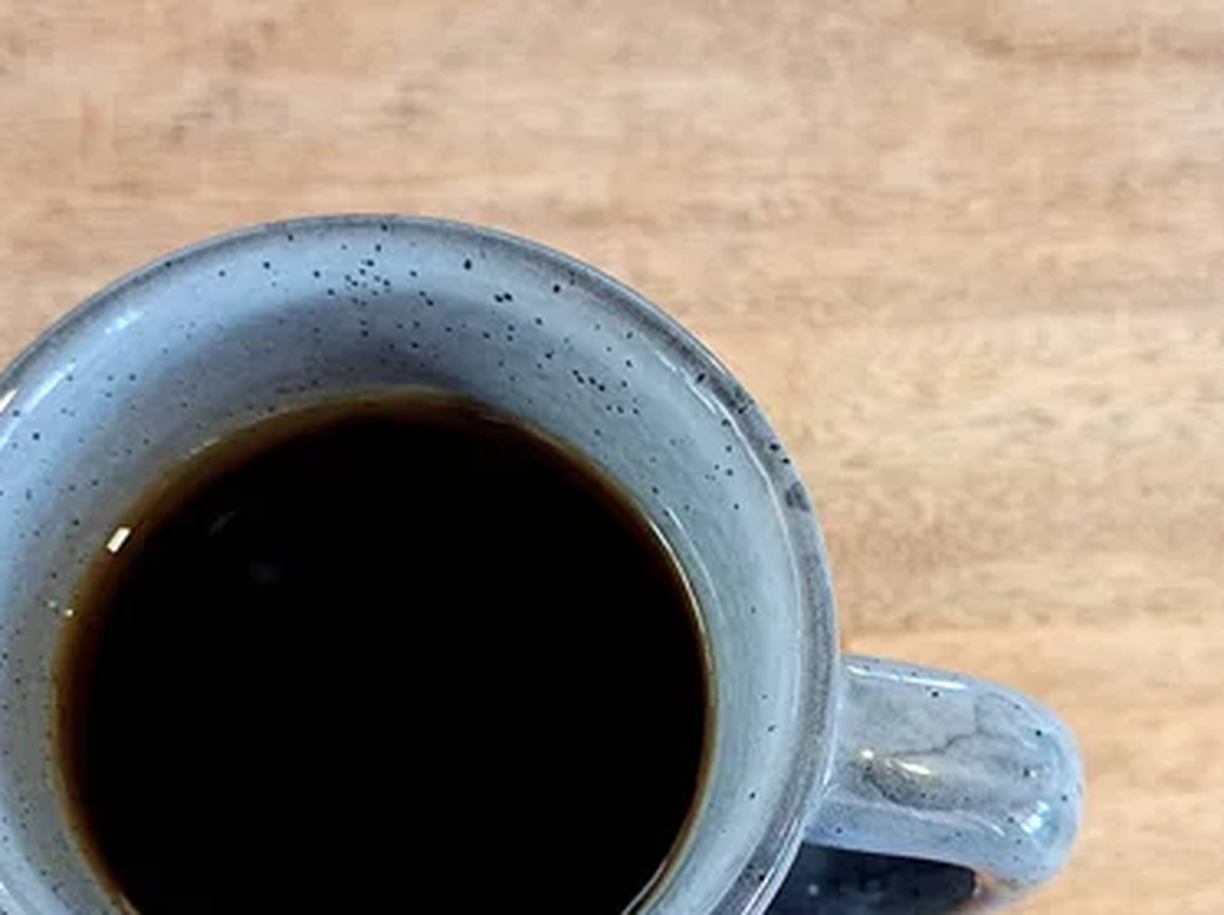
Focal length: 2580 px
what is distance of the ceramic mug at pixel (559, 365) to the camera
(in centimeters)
That's 28.1cm.
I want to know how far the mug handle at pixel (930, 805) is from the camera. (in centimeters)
Roughly 26.2cm.
